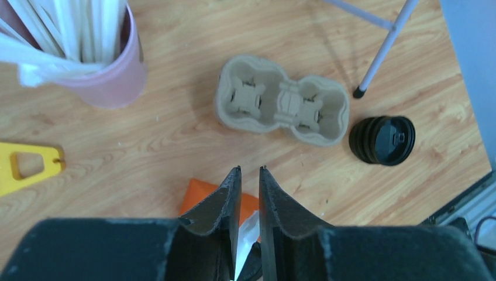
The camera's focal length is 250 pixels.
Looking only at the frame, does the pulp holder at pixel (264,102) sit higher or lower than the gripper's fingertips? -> The pulp holder at pixel (264,102) is higher in the frame.
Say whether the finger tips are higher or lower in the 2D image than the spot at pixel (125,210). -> In the 2D image, the finger tips appear higher than the spot at pixel (125,210).
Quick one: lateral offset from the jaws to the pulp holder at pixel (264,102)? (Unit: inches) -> The lateral move that lines the hand up with the pulp holder at pixel (264,102) is 0.7 in right.
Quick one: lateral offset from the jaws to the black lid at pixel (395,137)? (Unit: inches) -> The lateral move that lines the hand up with the black lid at pixel (395,137) is 10.2 in right.
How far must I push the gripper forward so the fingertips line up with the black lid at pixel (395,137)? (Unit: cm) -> Projected onto the approach axis, the distance from the fingertips to the black lid at pixel (395,137) comes to 21.5 cm.
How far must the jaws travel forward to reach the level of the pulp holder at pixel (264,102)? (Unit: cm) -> The along-axis distance from the fingertips to the pulp holder at pixel (264,102) works out to 21.8 cm.
